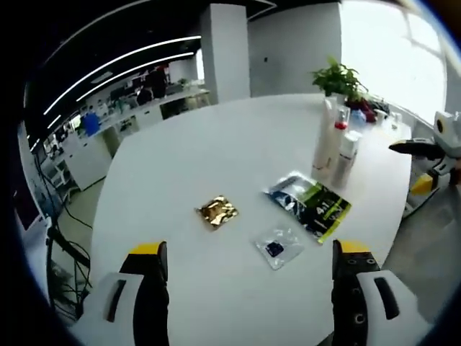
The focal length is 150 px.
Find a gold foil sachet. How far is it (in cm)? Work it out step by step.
Position in the image: (218, 211)
Edges: (204, 219), (230, 203)
Size in the image = √((230 − 204)² + (219 − 203)²) = 31 px
Actual size ≈ 5.8 cm
Distance from the camera = focal length × actual size ÷ size in the image = 150 × 5.8 ÷ 31 = 28.1 cm
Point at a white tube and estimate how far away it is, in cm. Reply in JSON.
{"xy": [324, 141], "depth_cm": 26.3}
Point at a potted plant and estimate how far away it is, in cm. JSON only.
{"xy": [336, 78], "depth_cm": 68.9}
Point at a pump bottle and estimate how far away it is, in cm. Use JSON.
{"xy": [343, 156], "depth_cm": 25.1}
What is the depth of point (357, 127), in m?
0.60
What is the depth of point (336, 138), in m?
0.28
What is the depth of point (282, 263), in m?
0.19
